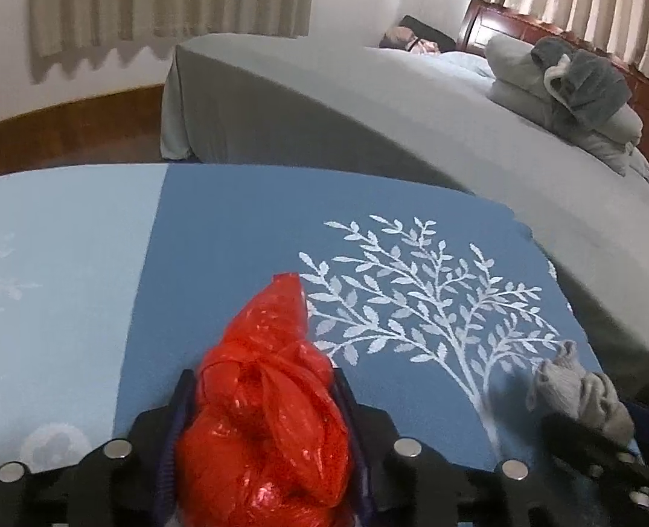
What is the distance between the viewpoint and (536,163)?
0.702m

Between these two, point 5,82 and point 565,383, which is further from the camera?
point 5,82

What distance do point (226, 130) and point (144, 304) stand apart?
1045 mm

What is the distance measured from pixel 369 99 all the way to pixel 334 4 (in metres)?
1.845

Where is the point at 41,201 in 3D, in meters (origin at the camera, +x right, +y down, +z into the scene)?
(-0.209, -0.051, 0.216)

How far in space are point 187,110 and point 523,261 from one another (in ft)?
4.331

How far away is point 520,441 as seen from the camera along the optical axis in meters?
0.156

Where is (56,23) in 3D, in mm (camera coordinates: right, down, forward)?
(-1120, -1120, 1060)

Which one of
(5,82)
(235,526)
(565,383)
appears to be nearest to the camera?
(235,526)

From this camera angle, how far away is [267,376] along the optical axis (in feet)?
0.299

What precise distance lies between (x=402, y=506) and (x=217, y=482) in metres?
0.042

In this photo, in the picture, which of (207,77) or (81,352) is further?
(207,77)

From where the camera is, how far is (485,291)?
24.1cm

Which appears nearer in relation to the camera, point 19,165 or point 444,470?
point 444,470

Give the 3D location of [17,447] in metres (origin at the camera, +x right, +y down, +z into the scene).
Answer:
(-0.122, 0.076, 0.098)

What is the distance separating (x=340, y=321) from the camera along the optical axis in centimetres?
19.3

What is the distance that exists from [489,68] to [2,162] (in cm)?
266.1

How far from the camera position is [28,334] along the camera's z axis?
13.8cm

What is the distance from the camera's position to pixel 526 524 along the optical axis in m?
0.050

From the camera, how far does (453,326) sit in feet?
0.682

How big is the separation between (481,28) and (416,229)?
2639 mm

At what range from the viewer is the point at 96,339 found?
0.490 feet

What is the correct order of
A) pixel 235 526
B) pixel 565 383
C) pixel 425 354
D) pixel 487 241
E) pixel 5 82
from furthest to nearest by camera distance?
pixel 5 82
pixel 487 241
pixel 425 354
pixel 565 383
pixel 235 526
